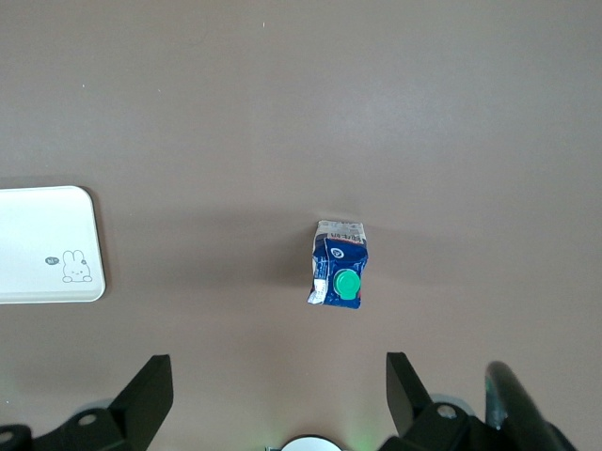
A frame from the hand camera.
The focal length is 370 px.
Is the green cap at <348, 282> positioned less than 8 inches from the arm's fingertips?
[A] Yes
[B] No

B

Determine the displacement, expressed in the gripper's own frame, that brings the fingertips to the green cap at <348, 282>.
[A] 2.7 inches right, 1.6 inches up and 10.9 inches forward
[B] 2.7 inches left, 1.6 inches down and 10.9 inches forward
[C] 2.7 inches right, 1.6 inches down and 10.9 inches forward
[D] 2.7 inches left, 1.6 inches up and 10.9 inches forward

C

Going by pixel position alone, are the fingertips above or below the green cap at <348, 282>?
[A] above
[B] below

B

